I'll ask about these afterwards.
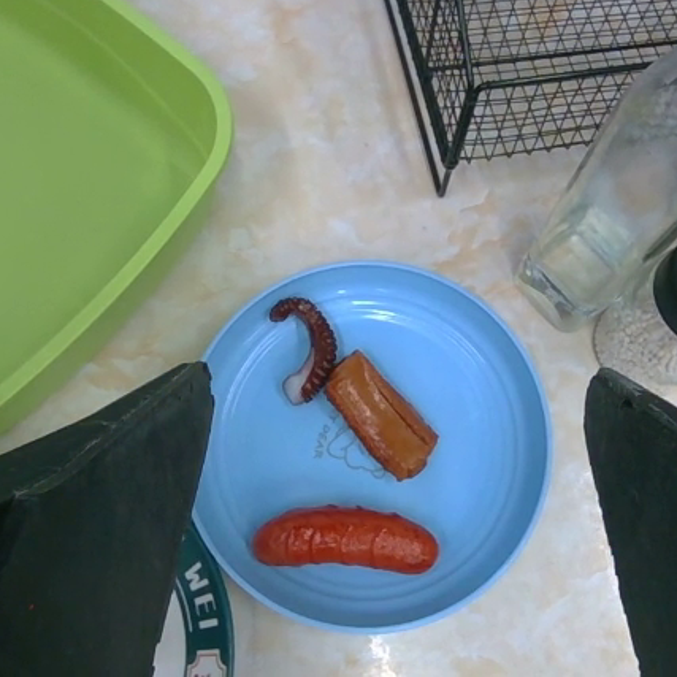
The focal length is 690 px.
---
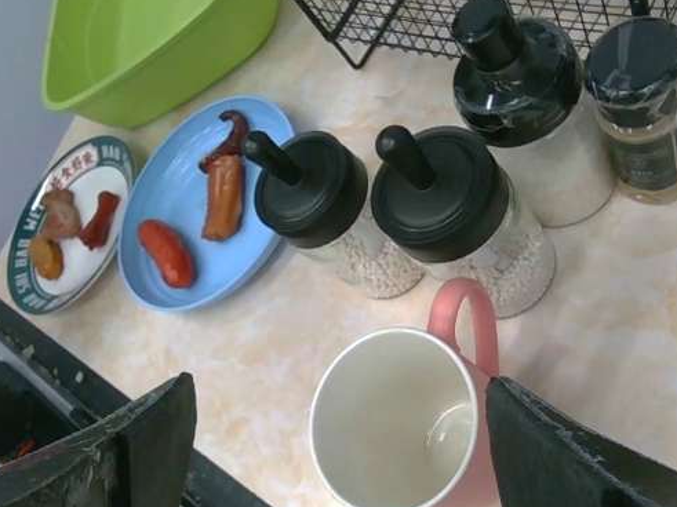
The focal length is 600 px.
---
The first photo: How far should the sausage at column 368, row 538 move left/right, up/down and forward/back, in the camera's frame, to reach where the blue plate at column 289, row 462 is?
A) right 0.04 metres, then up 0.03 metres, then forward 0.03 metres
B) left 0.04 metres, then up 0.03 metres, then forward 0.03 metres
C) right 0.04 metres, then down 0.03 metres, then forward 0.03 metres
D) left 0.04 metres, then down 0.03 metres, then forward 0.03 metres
B)
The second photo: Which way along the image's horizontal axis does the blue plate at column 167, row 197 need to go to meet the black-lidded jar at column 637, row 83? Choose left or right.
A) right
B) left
A)
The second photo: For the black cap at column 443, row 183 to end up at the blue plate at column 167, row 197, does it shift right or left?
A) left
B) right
A)
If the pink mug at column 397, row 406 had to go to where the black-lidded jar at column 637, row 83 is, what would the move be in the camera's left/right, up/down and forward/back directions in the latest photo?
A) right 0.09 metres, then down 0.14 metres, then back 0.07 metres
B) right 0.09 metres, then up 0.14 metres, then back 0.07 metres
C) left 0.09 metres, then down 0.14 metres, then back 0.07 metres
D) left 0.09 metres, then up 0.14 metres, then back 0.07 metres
B)
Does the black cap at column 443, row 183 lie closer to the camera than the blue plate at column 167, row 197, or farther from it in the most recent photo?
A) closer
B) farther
A)
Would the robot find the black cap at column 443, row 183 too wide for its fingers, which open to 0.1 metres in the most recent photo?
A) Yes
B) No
B)
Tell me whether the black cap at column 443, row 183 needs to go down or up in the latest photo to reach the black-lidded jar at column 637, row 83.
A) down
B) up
B)
